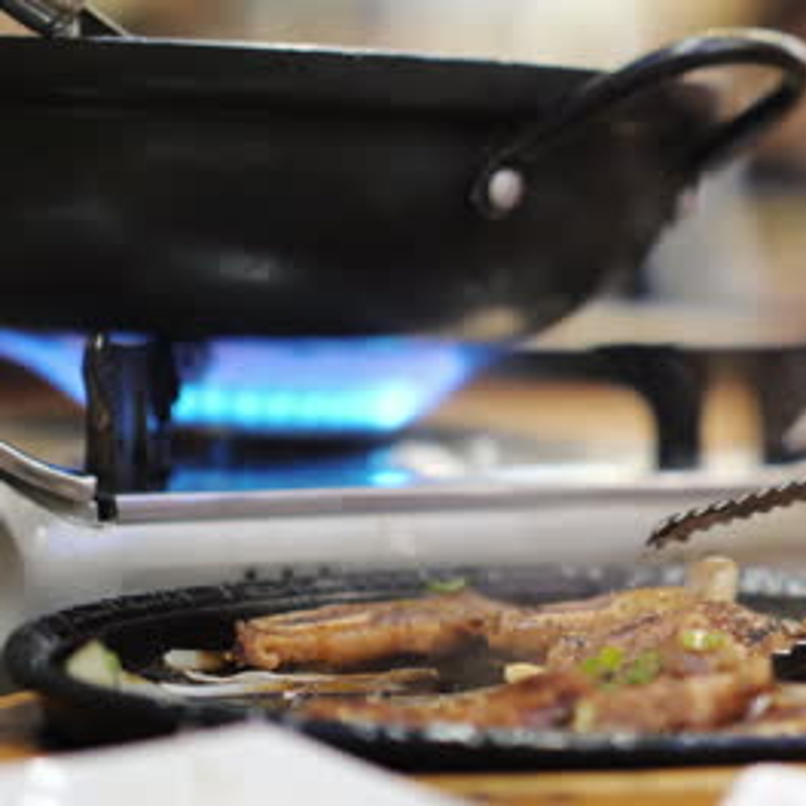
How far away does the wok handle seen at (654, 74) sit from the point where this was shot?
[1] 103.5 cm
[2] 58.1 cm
2

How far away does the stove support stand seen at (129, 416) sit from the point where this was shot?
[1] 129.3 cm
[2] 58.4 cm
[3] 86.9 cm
2

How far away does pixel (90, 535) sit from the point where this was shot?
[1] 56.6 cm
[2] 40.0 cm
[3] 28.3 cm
1

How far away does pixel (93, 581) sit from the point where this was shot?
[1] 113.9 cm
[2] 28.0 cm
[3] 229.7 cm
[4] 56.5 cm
4

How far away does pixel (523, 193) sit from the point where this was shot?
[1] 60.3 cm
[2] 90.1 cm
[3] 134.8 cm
1

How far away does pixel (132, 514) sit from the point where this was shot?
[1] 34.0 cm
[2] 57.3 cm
2

